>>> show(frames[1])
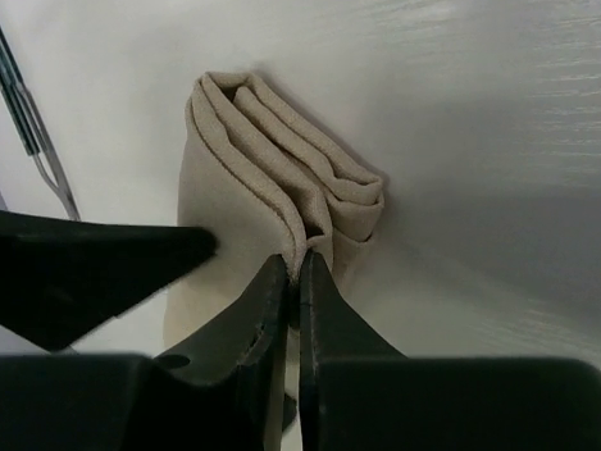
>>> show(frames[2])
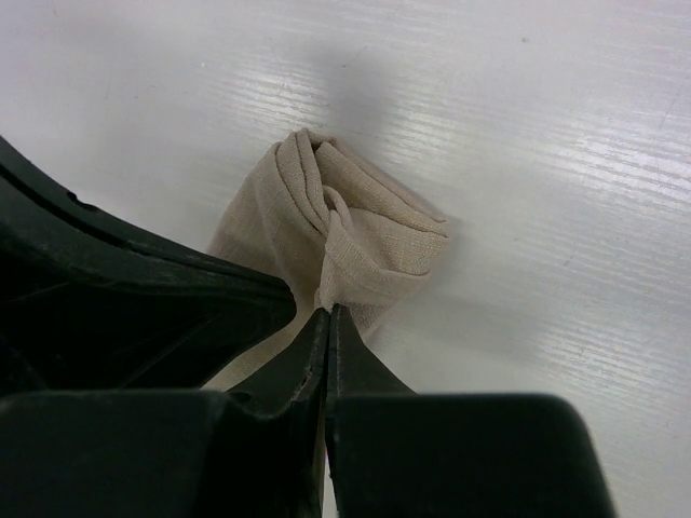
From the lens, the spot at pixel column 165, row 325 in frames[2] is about 0.126 metres away.
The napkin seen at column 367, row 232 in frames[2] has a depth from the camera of 0.158 metres.
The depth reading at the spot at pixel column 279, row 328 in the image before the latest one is 0.096 metres.
